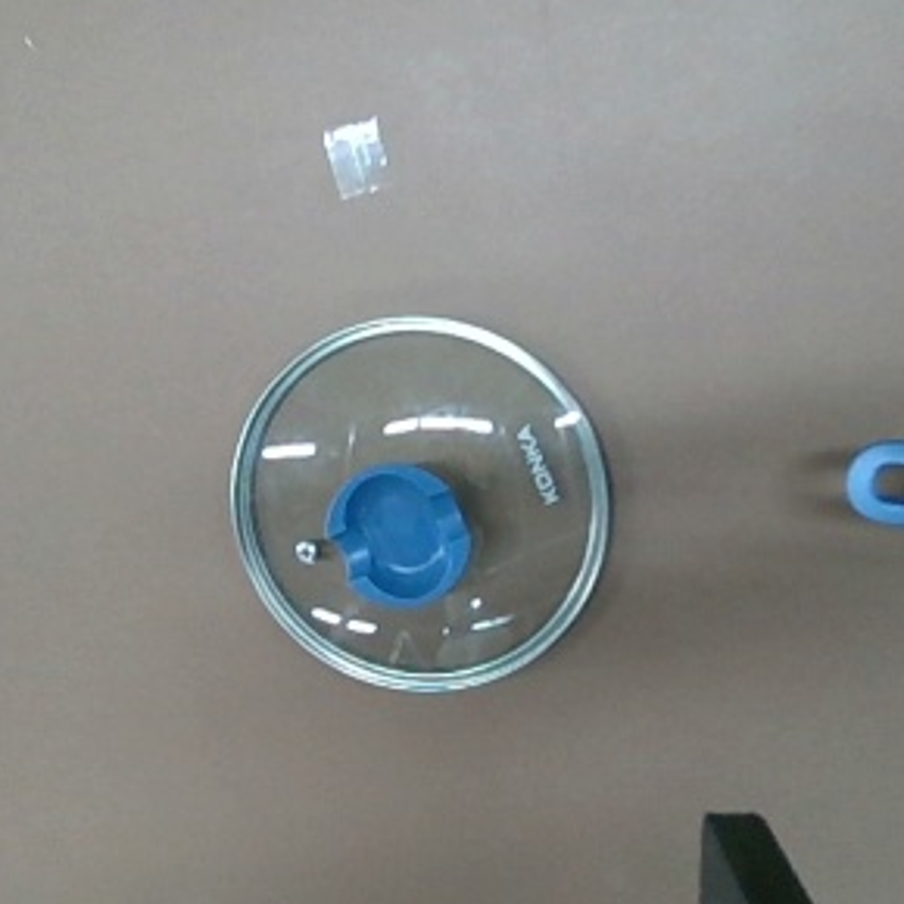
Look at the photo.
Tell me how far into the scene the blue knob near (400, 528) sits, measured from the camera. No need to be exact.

Roughly 0.50 meters from the viewpoint.

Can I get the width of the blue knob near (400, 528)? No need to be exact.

It's about 0.05 meters across.

